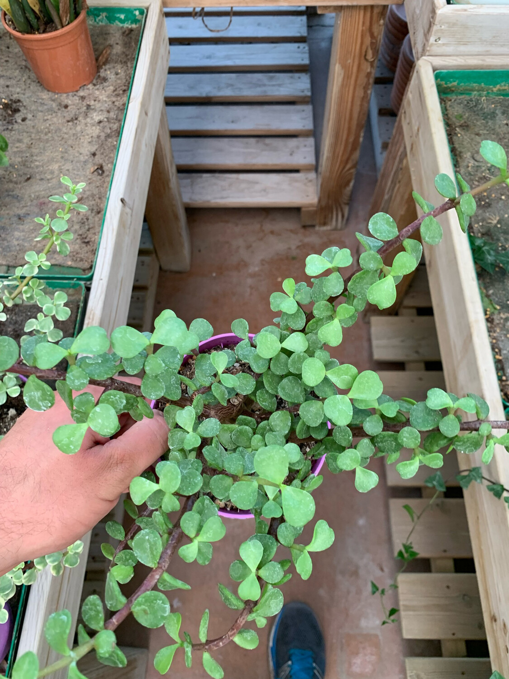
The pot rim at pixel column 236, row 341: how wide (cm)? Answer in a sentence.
Edge to edge, the pot rim at pixel column 236, row 341 spans 13.5 cm.
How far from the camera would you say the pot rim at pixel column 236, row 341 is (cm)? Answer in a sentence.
The z-distance from the camera to the pot rim at pixel column 236, row 341 is 47.3 cm.
